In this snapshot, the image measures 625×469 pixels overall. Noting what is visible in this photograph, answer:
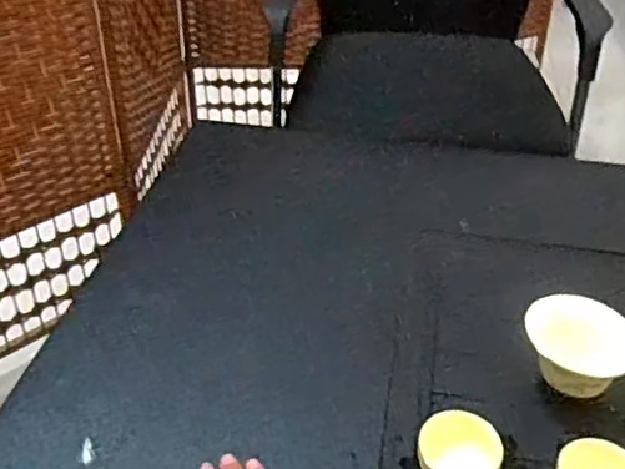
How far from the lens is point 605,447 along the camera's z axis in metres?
0.545

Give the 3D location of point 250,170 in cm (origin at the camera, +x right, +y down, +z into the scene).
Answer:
(-8.7, -9.1, 99.8)

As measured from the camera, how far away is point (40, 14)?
1075 mm

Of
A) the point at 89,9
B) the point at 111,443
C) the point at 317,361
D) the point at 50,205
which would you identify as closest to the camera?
the point at 111,443

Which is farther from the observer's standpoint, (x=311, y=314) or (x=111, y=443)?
(x=311, y=314)

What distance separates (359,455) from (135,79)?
94.2 cm

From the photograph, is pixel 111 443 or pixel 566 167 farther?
pixel 566 167

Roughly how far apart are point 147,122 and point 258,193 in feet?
2.091

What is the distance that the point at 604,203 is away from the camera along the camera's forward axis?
906 mm

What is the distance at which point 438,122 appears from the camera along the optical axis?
4.132 ft

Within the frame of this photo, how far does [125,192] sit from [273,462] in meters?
0.879

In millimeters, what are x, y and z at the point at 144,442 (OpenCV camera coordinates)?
(-137, 166, 598)

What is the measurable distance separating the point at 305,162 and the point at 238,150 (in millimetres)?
127

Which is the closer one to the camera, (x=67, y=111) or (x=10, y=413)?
(x=10, y=413)

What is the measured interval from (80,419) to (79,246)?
78.1 cm

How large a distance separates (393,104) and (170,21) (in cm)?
62.3

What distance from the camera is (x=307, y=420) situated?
618 millimetres

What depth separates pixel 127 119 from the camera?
1301mm

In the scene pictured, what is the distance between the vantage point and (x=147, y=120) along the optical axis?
4.835 feet

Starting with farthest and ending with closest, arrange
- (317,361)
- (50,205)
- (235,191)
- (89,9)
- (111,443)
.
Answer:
1. (50,205)
2. (89,9)
3. (235,191)
4. (317,361)
5. (111,443)

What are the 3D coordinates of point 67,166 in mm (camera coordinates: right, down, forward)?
(-424, -119, 1233)

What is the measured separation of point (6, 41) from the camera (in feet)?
3.483

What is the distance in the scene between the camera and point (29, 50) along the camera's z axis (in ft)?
3.586
